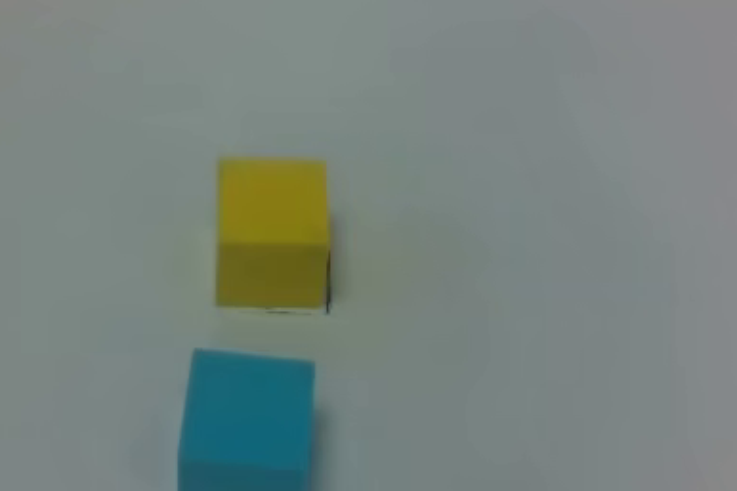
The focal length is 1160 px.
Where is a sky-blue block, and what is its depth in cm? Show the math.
Position in the image: (247, 434)
Edges: (181, 430), (312, 442)
Size in pixels = sqrt((312 - 181)^2 + (442 - 430)^2) = 132 px
True size: about 4.1 cm
Depth = focal length * true size / size in pixels = 1160 * 4.1 / 132 = 36.0 cm
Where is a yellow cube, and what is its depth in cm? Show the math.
Position in the image: (272, 199)
Edges: (272, 305), (274, 158)
Size in pixels = sqrt((274 - 272)^2 + (305 - 158)^2) = 147 px
True size: about 5.5 cm
Depth = focal length * true size / size in pixels = 1160 * 5.5 / 147 = 43.4 cm
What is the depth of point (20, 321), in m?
0.426
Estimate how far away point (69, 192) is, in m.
0.467
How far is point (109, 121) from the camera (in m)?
0.493
